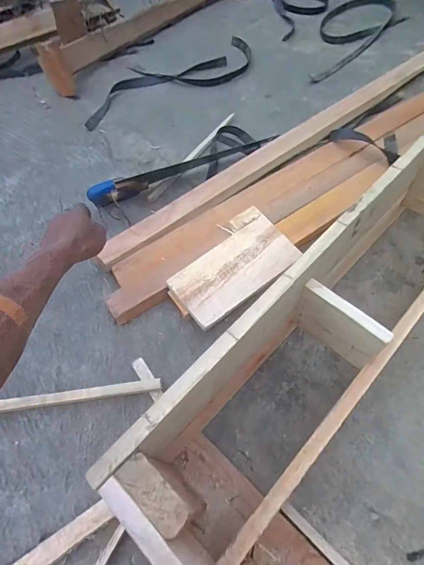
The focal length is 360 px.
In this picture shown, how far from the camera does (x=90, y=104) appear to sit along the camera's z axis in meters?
1.061

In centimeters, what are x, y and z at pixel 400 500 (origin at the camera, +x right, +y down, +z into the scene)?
(26.8, 31.0, 50.7)

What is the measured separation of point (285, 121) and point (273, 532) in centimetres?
91.0

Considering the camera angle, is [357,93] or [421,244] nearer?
[421,244]

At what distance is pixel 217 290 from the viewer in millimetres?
650

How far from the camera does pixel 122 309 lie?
2.121 feet

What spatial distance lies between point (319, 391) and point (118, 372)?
1.137 ft

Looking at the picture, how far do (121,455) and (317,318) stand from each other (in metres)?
0.310

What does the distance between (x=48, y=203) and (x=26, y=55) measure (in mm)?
744

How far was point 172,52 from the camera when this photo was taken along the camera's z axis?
3.815ft

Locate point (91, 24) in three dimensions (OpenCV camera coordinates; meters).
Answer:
(-0.399, -0.854, 1.178)

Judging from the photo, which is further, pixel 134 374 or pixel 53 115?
pixel 53 115

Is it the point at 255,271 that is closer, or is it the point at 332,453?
the point at 332,453

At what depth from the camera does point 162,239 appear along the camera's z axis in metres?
0.735

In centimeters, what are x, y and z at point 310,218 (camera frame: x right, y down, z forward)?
(20.4, -13.2, 73.5)

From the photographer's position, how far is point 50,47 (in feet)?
3.313

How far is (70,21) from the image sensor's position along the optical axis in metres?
1.140

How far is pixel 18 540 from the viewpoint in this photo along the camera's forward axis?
1.673 ft

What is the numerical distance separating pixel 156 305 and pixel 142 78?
82.5cm

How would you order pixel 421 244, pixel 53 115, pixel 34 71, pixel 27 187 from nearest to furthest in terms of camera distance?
pixel 421 244
pixel 27 187
pixel 53 115
pixel 34 71

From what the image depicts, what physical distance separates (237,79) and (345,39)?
1.178 feet

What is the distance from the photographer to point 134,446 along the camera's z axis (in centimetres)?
34.0

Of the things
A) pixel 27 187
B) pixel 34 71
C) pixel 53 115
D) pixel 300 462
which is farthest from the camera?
pixel 34 71
